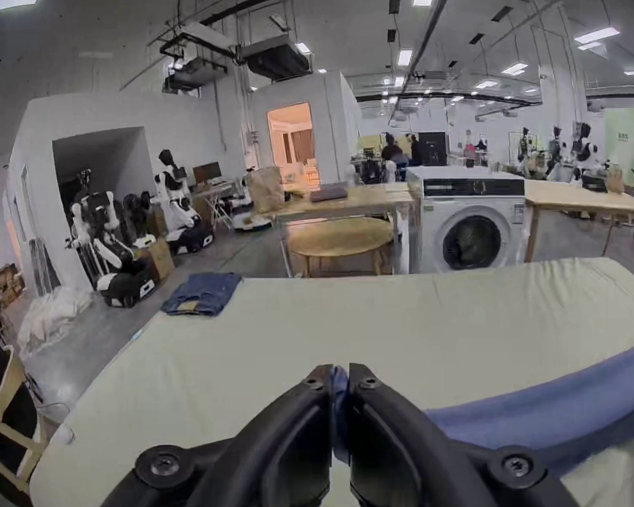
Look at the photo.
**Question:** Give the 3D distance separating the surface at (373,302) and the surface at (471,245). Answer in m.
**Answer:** 0.810

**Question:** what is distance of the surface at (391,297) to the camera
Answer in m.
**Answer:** 0.699

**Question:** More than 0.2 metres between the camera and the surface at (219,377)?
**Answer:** Yes.

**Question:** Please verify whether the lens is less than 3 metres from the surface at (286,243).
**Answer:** Yes.

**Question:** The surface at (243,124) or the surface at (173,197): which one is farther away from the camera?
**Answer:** surface at (243,124)

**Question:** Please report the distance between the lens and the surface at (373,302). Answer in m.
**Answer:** 0.690

